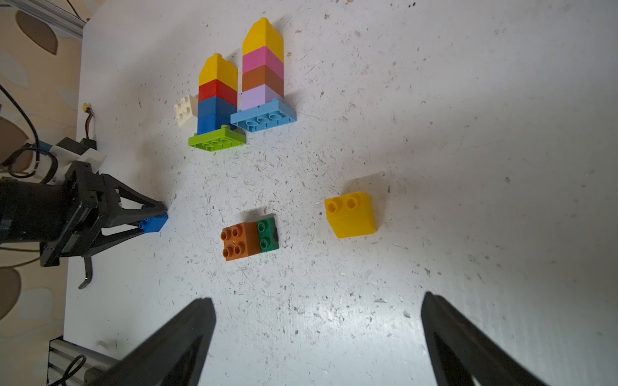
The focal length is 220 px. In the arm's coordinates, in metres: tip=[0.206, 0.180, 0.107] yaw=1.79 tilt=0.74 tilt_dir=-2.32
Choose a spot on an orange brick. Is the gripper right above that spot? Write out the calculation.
Orange brick: pixel (239, 236)
Going straight down, the gripper lands at: (370, 267)
Error right in the picture ≈ -0.122 m
Error up in the picture ≈ 0.020 m
Picture right, in the arm's axes = (cos(yaw), sin(yaw)) = (cos(1.79), sin(1.79)) = (-0.217, 0.976)
Picture up, in the arm's axes = (-sin(yaw), cos(yaw)) = (-0.976, -0.217)
Move = error right * picture right + error up * picture up = -0.122 * (-0.217, 0.976) + 0.020 * (-0.976, -0.217) = (0.007, -0.123) m
Goal = tip + move = (0.206, 0.180) + (0.007, -0.123) = (0.213, 0.057) m
Distance to move = sqrt(0.007^2 + (-0.123)^2) = 0.123 m
Lined up (within 0.02 m)? 0.123 >= 0.02, so no
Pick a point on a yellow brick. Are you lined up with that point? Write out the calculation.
Yellow brick: pixel (348, 208)
Going straight down, the gripper lands at: (370, 267)
Error right in the picture ≈ -0.008 m
Error up in the picture ≈ 0.045 m
Picture right, in the arm's axes = (cos(yaw), sin(yaw)) = (cos(1.79), sin(1.79)) = (-0.217, 0.976)
Picture up, in the arm's axes = (-sin(yaw), cos(yaw)) = (-0.976, -0.217)
Move = error right * picture right + error up * picture up = -0.008 * (-0.217, 0.976) + 0.045 * (-0.976, -0.217) = (-0.042, -0.018) m
Goal = tip + move = (0.206, 0.180) + (-0.042, -0.018) = (0.164, 0.162) m
Distance to move = sqrt((-0.042)^2 + (-0.018)^2) = 0.046 m
Lined up (within 0.02 m)? 0.046 >= 0.02, so no
